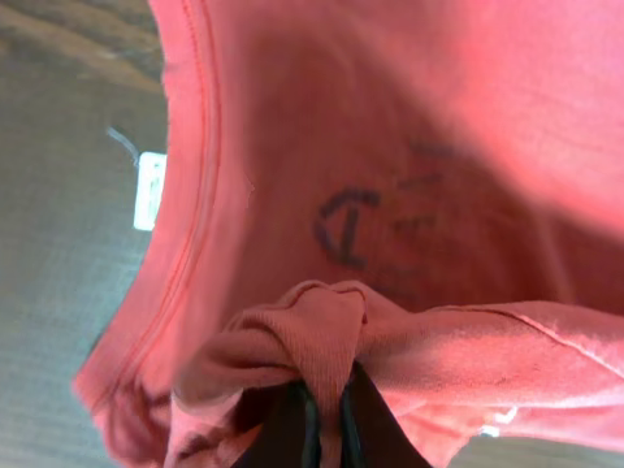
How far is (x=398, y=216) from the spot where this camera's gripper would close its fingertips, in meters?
0.11

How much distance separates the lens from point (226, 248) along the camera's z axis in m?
0.18

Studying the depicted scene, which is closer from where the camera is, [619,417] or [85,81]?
[85,81]

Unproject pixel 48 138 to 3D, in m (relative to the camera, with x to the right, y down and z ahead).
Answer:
(-0.108, -0.039, 0.177)

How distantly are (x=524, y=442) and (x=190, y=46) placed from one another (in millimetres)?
260

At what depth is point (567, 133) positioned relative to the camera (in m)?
0.20

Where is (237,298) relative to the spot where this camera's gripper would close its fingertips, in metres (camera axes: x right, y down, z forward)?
(-0.035, -0.006, 0.089)

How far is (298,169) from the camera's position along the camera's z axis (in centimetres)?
18.6

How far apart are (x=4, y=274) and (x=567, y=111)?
0.26 meters

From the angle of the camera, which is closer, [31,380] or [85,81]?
[85,81]

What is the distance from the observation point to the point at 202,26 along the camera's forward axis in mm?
175

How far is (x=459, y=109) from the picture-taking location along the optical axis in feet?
0.62

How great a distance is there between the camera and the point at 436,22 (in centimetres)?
18.1

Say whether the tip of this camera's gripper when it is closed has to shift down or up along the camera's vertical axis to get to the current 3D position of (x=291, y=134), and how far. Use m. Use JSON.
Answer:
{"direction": "up", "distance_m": 0.077}

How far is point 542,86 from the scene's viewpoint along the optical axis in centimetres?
18.9

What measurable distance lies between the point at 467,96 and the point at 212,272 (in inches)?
5.42

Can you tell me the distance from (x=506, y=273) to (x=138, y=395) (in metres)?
0.18

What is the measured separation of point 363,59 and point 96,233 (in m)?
0.14

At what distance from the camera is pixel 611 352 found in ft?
0.60

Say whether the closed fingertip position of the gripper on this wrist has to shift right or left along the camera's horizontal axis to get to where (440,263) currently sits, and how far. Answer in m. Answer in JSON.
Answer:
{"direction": "right", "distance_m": 0.057}

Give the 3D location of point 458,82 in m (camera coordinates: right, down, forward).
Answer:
(0.065, -0.068, 0.186)

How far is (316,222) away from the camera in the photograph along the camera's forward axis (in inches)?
7.41

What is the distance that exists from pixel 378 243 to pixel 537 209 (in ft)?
0.26

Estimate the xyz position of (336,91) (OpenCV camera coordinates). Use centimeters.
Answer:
(1.1, -6.2, 18.3)
